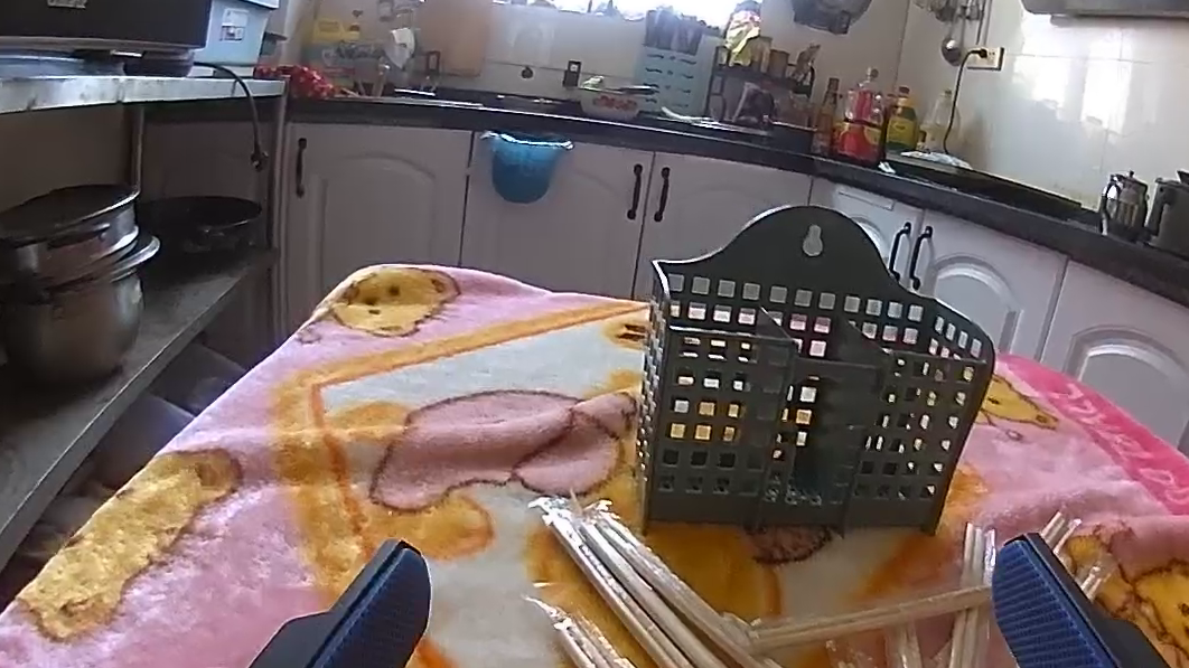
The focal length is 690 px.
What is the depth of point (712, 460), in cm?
33.7
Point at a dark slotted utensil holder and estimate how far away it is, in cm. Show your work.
Pixel: (810, 391)
Edge pixels: (807, 525), (827, 209)
Apparent size = √((827 − 807)² + (525 − 209)²) = 317 px
Actual size ≈ 17.4 cm
Depth = focal length × actual size / apparent size = 690 × 17.4 / 317 = 37.9 cm
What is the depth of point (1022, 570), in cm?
9.7
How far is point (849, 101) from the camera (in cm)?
187.7
